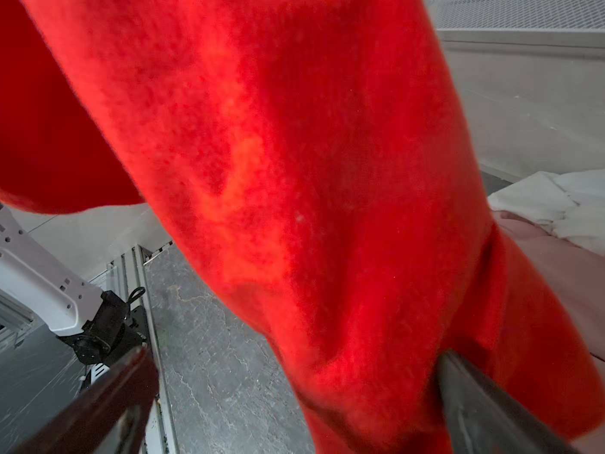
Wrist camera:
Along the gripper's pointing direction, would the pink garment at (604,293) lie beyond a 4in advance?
Yes.

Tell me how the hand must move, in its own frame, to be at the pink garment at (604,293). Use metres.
right 0.342 / down 0.145 / forward 0.173

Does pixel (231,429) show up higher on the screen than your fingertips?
No.

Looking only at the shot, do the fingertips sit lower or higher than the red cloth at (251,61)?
Lower.

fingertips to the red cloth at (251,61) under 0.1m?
Yes.

